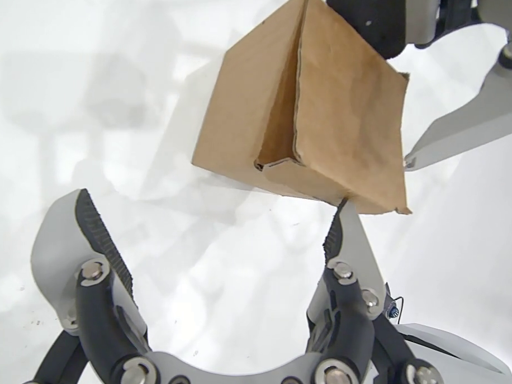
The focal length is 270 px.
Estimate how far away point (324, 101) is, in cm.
10.6
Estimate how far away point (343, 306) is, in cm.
7.3
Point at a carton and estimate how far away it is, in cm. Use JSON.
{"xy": [323, 108], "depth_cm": 10.5}
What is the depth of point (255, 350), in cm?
22.9
